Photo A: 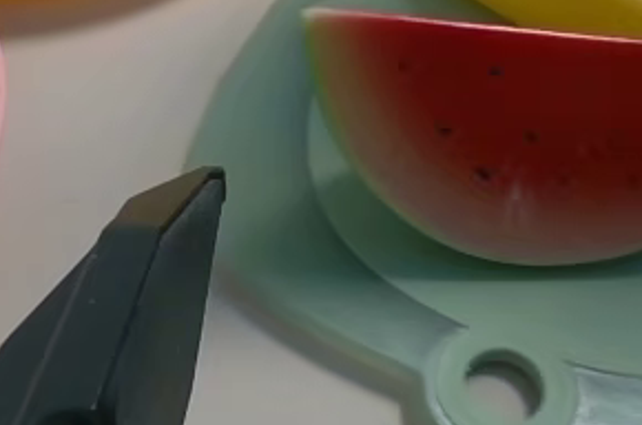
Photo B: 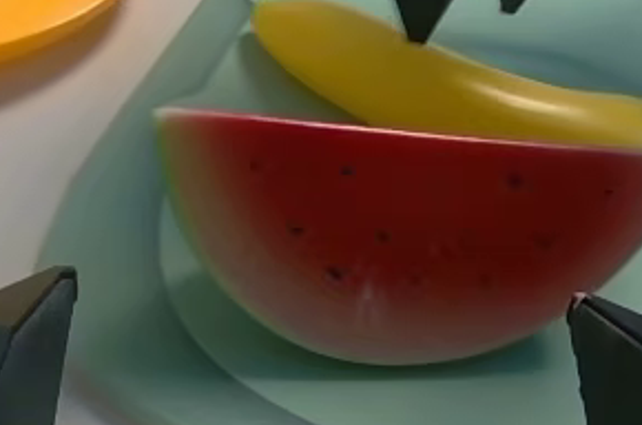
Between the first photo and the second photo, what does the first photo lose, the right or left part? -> Right
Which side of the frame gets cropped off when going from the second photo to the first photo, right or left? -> Right
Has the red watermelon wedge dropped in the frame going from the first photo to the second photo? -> Yes
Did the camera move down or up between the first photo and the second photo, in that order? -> Up
